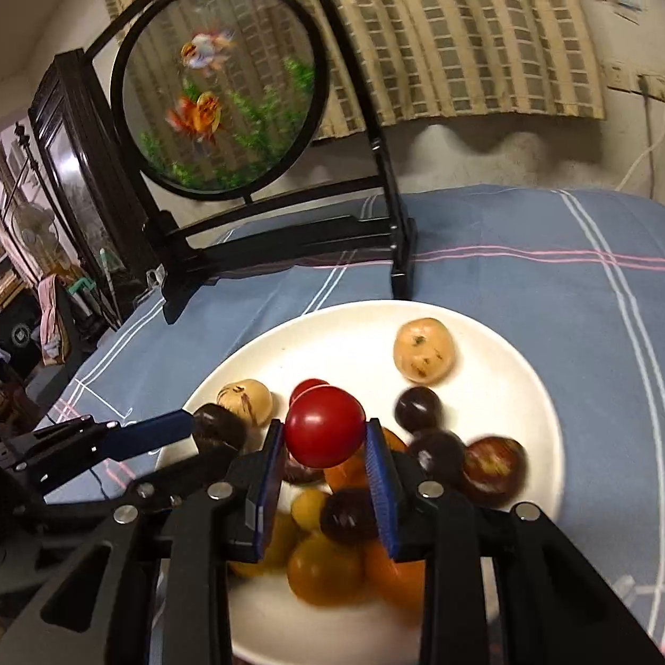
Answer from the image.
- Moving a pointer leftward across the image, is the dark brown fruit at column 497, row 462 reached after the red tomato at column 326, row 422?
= no
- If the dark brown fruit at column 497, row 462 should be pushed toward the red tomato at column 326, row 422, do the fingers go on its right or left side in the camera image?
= right
